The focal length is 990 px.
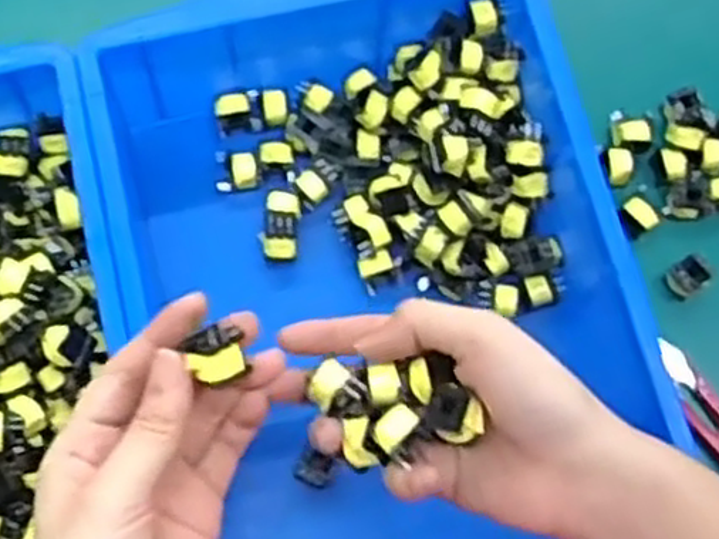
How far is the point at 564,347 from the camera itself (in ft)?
1.751

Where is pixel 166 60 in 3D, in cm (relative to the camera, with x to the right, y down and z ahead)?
(-9.8, -10.5, 50.4)

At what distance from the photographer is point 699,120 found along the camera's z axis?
1.799 feet

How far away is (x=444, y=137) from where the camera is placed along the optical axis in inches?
19.95

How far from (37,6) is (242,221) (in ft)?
2.462

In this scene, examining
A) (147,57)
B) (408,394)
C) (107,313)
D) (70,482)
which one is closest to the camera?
(70,482)

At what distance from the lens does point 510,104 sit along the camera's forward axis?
502 mm

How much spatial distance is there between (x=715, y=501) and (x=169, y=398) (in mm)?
206

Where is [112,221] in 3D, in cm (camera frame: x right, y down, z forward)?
(-11.4, -2.2, 45.4)

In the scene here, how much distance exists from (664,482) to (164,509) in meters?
0.185

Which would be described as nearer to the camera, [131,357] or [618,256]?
[131,357]

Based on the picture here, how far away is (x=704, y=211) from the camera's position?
550mm

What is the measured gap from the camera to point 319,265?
529 millimetres

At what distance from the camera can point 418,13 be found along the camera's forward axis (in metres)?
0.529

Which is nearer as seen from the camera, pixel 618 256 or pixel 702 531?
pixel 702 531

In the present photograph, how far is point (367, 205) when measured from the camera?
527mm

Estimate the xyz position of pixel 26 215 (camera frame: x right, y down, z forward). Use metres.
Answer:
(-0.173, -0.028, 0.510)

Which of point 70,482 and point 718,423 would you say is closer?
point 70,482

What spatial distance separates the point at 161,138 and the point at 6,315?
0.476 ft

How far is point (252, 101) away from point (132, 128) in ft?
0.219

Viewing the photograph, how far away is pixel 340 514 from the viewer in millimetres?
496

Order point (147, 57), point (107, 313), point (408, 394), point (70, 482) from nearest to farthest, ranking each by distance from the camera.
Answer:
point (70, 482), point (408, 394), point (107, 313), point (147, 57)

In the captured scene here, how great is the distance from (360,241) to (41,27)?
79.6 cm
